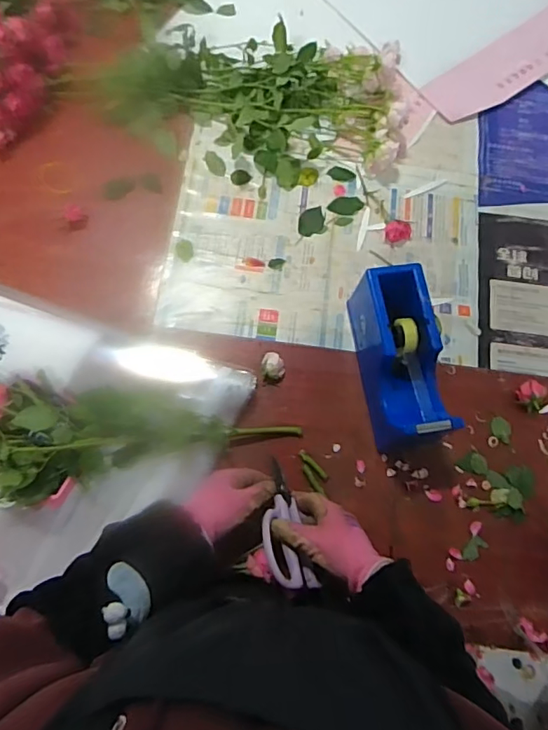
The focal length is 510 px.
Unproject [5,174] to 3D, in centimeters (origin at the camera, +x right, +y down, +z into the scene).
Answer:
(-37.9, -26.9, 71.3)

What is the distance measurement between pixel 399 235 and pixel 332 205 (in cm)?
10.4

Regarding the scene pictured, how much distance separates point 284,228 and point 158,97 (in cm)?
26.2

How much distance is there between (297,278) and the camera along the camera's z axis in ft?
2.25

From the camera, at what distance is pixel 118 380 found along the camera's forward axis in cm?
62.2

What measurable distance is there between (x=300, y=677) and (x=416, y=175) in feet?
2.19

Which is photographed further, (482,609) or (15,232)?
(15,232)

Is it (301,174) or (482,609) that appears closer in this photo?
(482,609)

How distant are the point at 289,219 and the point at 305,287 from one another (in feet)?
0.35

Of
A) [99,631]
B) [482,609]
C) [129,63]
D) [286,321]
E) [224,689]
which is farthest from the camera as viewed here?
[129,63]

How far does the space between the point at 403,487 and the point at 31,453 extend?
1.389 ft

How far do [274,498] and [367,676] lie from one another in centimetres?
26.9

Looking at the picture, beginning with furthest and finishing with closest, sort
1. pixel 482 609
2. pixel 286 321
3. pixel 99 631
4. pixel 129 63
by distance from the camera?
pixel 129 63
pixel 286 321
pixel 482 609
pixel 99 631

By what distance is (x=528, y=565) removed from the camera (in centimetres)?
57.8

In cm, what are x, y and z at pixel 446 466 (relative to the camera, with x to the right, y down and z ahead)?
(20.8, 12.3, 61.2)

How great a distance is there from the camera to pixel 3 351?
60.8 cm

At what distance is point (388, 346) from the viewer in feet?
1.83

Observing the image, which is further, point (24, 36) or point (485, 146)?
point (485, 146)

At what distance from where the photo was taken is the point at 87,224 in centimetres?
69.7

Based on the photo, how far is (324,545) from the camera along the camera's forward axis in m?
0.51

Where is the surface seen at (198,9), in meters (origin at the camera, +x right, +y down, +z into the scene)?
(-0.119, -0.560, 0.797)

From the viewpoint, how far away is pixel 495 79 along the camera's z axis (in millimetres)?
779

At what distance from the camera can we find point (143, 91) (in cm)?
72.7
